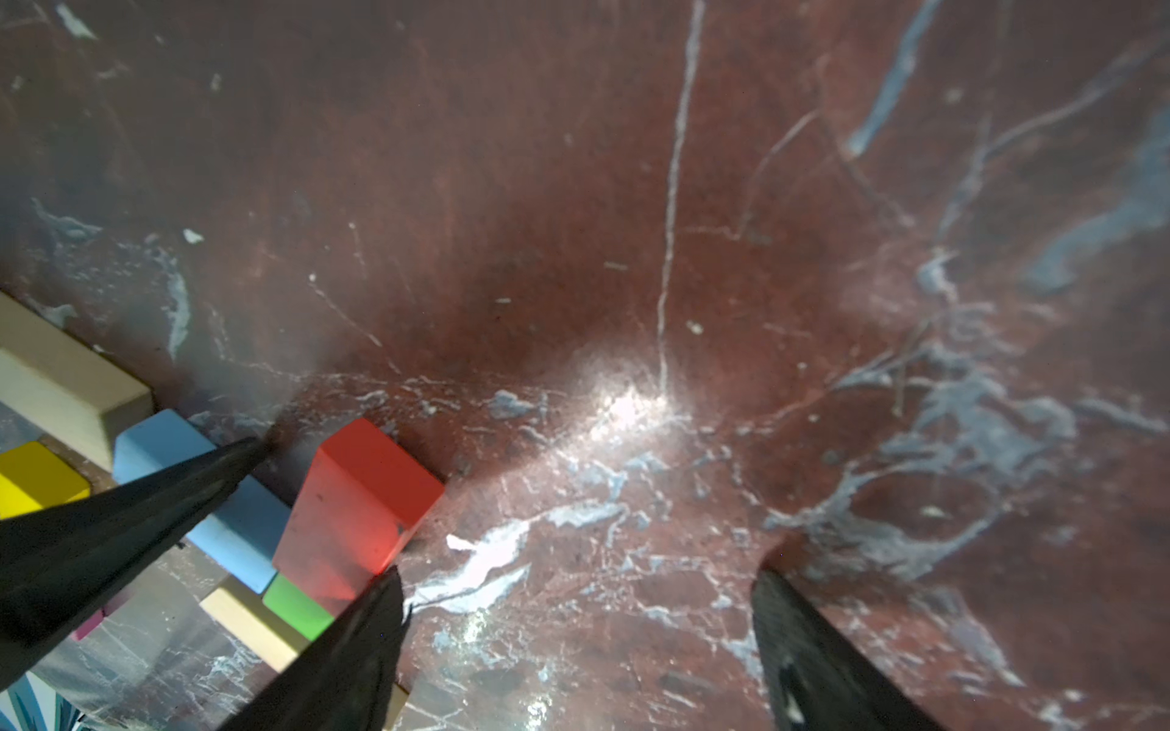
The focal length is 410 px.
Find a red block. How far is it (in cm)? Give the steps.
Location: (367, 496)
Opposite edges: (305, 482), (397, 554)
Size in pixels = sqrt((397 - 305)^2 + (554 - 482)^2) = 117 px
True size ≈ 2.9 cm
Depth = focal length * true size / size in pixels = 410 * 2.9 / 117 = 10.2 cm
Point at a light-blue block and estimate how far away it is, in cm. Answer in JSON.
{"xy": [237, 534], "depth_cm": 12.9}
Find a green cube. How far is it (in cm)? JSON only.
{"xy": [286, 600], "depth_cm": 14.0}
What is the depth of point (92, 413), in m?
0.123
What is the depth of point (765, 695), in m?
0.114
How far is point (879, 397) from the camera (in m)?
0.070
